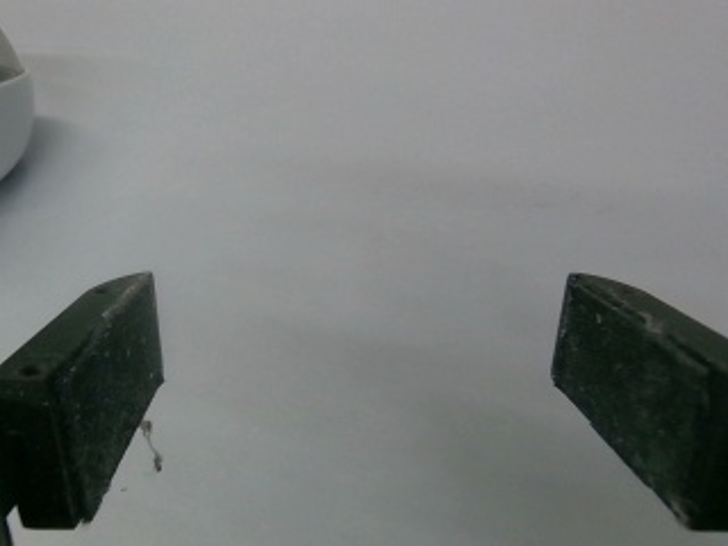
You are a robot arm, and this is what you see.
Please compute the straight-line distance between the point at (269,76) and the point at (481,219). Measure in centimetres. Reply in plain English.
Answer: Estimated: 11.5cm.
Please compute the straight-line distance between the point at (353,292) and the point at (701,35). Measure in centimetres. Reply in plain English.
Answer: About 16.1cm.
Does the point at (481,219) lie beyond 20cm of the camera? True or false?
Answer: false
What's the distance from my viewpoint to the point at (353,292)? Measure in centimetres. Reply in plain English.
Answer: Roughly 15.5cm.
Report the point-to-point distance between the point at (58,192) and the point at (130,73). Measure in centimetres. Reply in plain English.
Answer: The distance is about 7.2cm.
